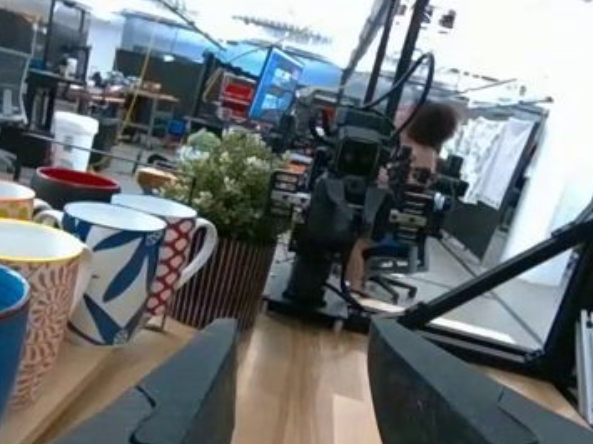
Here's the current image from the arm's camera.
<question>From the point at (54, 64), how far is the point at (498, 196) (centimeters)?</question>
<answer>411.5 centimeters</answer>
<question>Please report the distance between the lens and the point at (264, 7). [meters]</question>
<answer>5.063 meters</answer>
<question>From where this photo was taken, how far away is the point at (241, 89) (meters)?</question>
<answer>4.702 meters</answer>
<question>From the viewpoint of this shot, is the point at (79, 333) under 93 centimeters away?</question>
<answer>yep</answer>
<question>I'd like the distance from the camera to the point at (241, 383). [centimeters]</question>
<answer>53.2 centimeters</answer>
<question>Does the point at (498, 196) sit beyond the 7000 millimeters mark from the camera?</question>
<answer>nope</answer>
